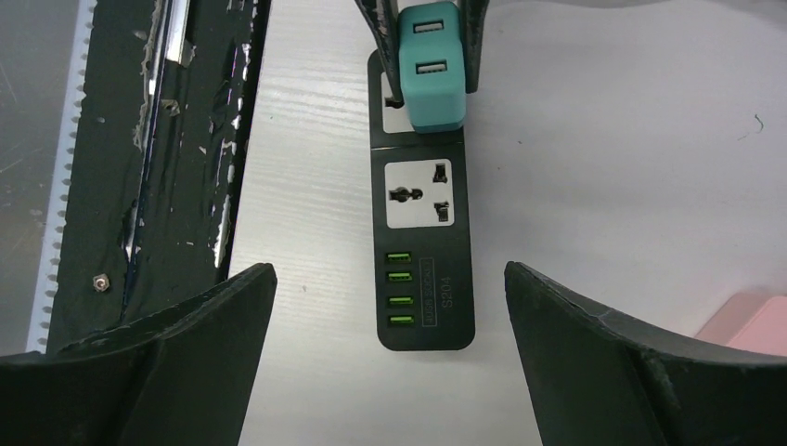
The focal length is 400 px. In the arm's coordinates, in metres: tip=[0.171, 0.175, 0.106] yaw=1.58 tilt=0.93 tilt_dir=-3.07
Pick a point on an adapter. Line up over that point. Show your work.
Adapter: pixel (419, 177)
Where the gripper would land: (396, 262)
Error right in the image ≈ 0.011 m
Error up in the image ≈ 0.043 m
Image right, in the arm's axes = (cos(yaw), sin(yaw)) = (cos(1.58), sin(1.58)) = (-0.009, 1.000)
Image up, in the arm's axes = (-sin(yaw), cos(yaw)) = (-1.000, -0.009)
Move = error right * image right + error up * image up = 0.011 * (-0.009, 1.000) + 0.043 * (-1.000, -0.009) = (-0.043, 0.011) m
Target = tip + move = (0.171, 0.175) + (-0.043, 0.011) = (0.128, 0.186) m
Distance to move = sqrt((-0.043)^2 + 0.011^2) = 0.044 m
Lined up before the move (within 0.02 m)? 0.044 >= 0.02, so no
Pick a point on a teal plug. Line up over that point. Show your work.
Teal plug: pixel (430, 37)
Where the gripper would land: (396, 262)
Error right in the image ≈ 0.017 m
Error up in the image ≈ 0.092 m
Image right, in the arm's axes = (cos(yaw), sin(yaw)) = (cos(1.58), sin(1.58)) = (-0.009, 1.000)
Image up, in the arm's axes = (-sin(yaw), cos(yaw)) = (-1.000, -0.009)
Move = error right * image right + error up * image up = 0.017 * (-0.009, 1.000) + 0.092 * (-1.000, -0.009) = (-0.092, 0.016) m
Target = tip + move = (0.171, 0.175) + (-0.092, 0.016) = (0.079, 0.191) m
Distance to move = sqrt((-0.092)^2 + 0.016^2) = 0.093 m
Lined up before the move (within 0.02 m)? 0.093 >= 0.02, so no
